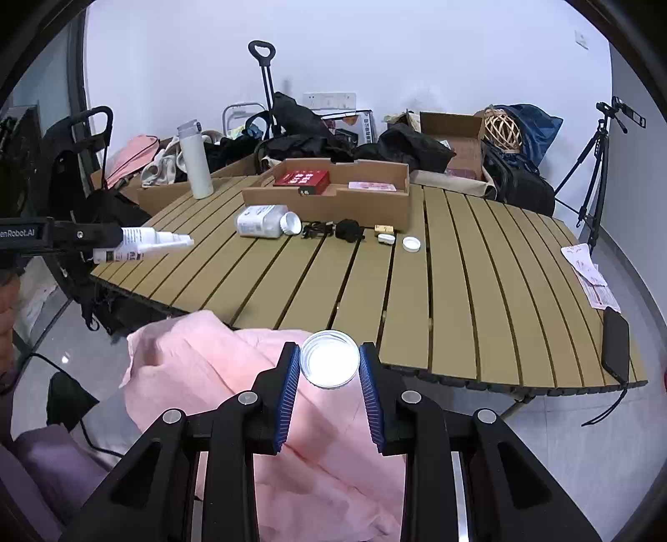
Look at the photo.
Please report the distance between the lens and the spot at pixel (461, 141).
Approx. 25.5 inches.

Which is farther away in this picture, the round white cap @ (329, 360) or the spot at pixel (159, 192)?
The spot at pixel (159, 192).

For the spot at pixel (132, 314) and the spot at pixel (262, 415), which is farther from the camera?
The spot at pixel (132, 314).

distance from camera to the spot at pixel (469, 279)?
Approx. 13.3 inches.

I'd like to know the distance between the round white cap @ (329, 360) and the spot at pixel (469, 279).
Approx. 12.0 inches.

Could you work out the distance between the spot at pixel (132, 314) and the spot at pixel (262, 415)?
Approx. 44.6 inches.

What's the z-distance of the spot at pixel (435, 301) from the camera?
Approx. 12.3 inches.

